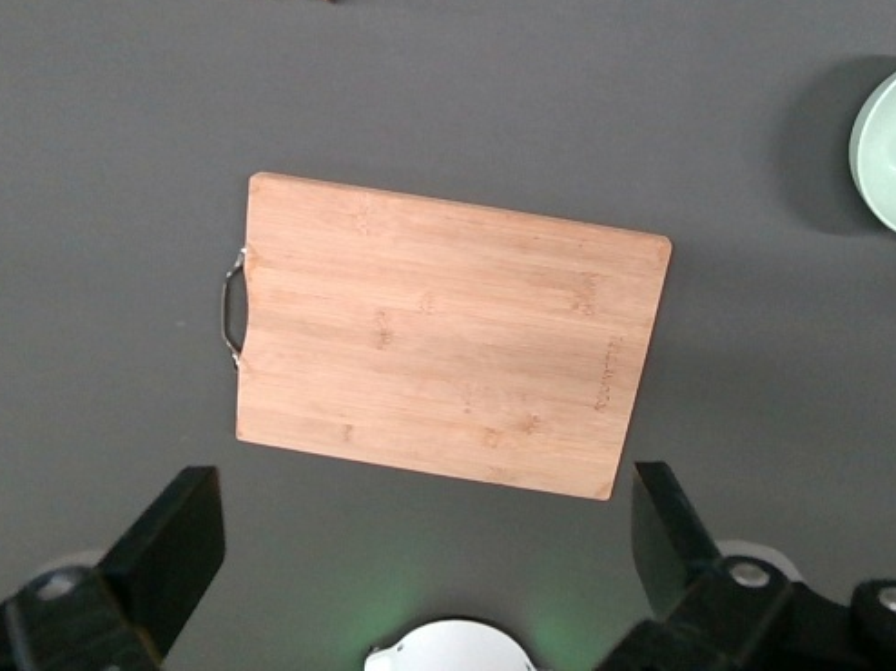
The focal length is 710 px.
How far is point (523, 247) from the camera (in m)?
0.546
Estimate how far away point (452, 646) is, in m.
0.647
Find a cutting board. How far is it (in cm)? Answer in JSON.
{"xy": [450, 334], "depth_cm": 57.0}
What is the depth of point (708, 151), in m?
0.532
